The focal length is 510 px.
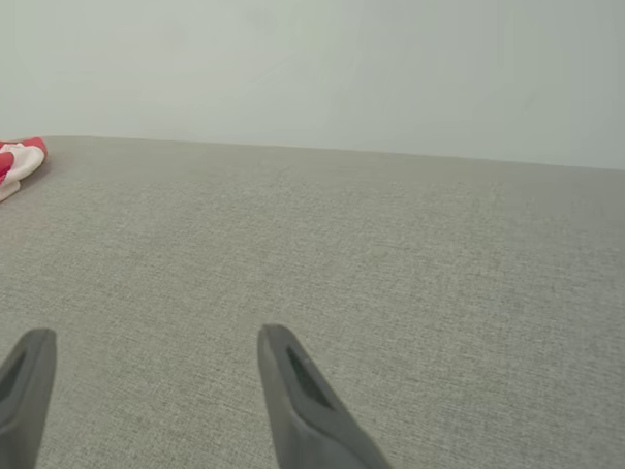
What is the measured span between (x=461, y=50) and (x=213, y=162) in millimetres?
270

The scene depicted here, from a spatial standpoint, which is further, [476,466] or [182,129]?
[182,129]

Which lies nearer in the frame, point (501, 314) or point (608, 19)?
point (501, 314)

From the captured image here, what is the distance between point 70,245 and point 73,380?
12.4 centimetres

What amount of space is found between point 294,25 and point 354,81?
87mm

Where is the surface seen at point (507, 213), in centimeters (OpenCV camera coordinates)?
(10.7, -1.0, 33.0)

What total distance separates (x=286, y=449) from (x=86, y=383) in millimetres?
162

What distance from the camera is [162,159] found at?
1.441ft

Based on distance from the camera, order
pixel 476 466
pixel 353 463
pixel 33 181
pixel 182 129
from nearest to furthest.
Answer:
pixel 353 463
pixel 476 466
pixel 33 181
pixel 182 129

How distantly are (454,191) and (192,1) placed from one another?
416 millimetres

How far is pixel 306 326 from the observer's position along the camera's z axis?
0.239 m

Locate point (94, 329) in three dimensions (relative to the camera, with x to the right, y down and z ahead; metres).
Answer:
(-0.109, 0.046, 0.241)

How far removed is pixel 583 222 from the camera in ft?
1.049

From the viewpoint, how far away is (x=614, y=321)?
0.243m

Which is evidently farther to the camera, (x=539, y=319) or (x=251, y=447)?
(x=539, y=319)

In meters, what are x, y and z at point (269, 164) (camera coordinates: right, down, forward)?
(-0.035, -0.054, 0.420)

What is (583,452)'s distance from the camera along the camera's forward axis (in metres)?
0.187

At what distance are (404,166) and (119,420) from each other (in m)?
0.278

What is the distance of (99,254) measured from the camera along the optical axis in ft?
0.979

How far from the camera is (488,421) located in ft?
0.645

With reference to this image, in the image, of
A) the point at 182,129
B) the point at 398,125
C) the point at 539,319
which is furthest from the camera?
the point at 182,129

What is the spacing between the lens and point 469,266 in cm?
27.9

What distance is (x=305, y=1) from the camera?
581mm
